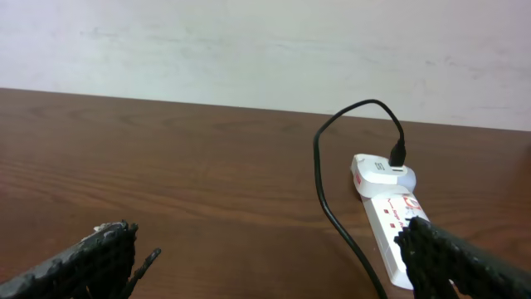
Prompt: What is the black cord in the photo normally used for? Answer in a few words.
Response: Carrying electricity or data

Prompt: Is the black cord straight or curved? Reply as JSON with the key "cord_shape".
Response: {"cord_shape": "curved"}

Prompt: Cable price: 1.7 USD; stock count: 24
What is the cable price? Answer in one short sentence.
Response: The cable price is 1.7 USD.

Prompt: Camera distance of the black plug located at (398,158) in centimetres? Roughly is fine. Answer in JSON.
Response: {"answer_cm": 33}

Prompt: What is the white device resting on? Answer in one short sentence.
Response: The white device is on a brown wooden surface.

